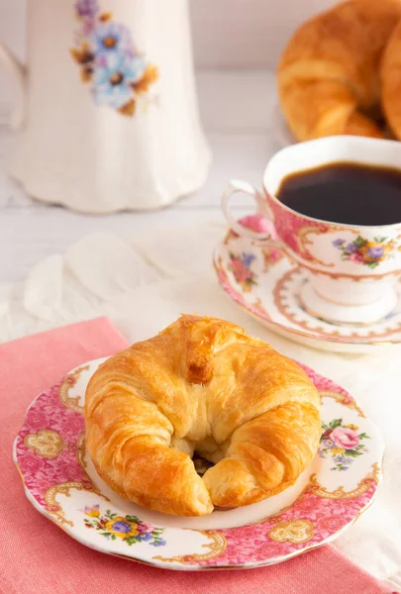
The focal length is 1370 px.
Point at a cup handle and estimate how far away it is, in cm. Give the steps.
Location: (255, 219)
Opposite edges: (229, 182), (274, 243)
Apparent size = sqrt((274 - 229)^2 + (243 - 182)^2) = 76 px
Actual size ≈ 4.3 cm
Depth = focal length * actual size / apparent size = 1370 * 4.3 / 76 = 77.5 cm
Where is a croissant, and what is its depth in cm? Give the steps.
Location: (202, 419)
Opposite edges: (85, 423), (319, 415)
Apparent size = sqrt((319 - 85)^2 + (423 - 415)^2) = 234 px
Actual size ≈ 10.1 cm
Depth = focal length * actual size / apparent size = 1370 * 10.1 / 234 = 59.1 cm
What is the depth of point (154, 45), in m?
0.824
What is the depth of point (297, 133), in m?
0.912
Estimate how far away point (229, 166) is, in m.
0.950
